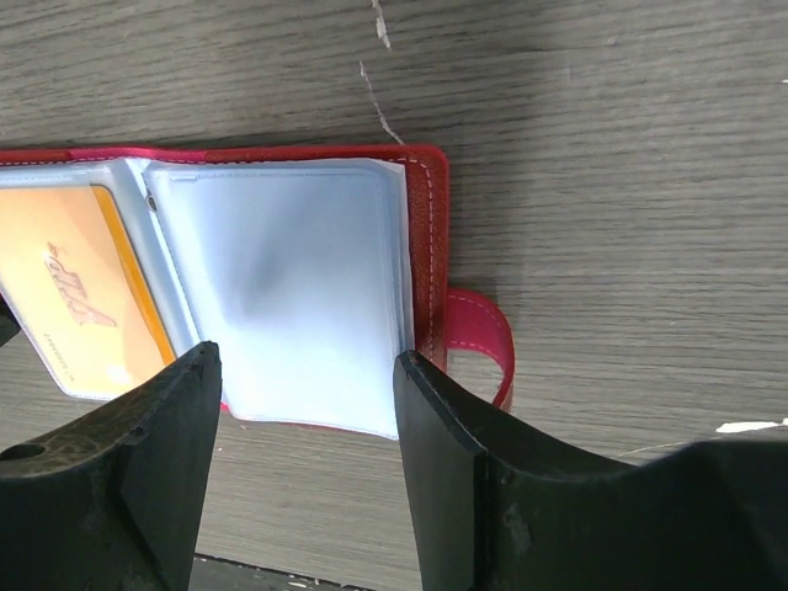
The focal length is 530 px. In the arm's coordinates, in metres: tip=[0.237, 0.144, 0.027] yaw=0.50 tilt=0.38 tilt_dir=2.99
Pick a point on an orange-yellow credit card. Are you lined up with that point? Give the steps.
Orange-yellow credit card: at (47, 237)
Spot straight below the gripper: (314, 340)
Offset right in the image ≈ -0.082 m
Offset up in the image ≈ 0.022 m
Image right, in the arm's axes = (cos(yaw), sin(yaw)) = (cos(0.50), sin(0.50)) = (0.878, 0.479)
Image up, in the arm's axes = (-sin(yaw), cos(yaw)) = (-0.479, 0.878)
Move = offset right * image right + offset up * image up = -0.082 * (0.878, 0.479) + 0.022 * (-0.479, 0.878) = (-0.083, -0.020) m
Goal = tip + move = (0.237, 0.144) + (-0.083, -0.020) = (0.154, 0.124) m
Distance to move = sqrt((-0.083)^2 + (-0.020)^2) = 0.085 m
Lined up (within 0.02 m)? 0.085 >= 0.02, so no
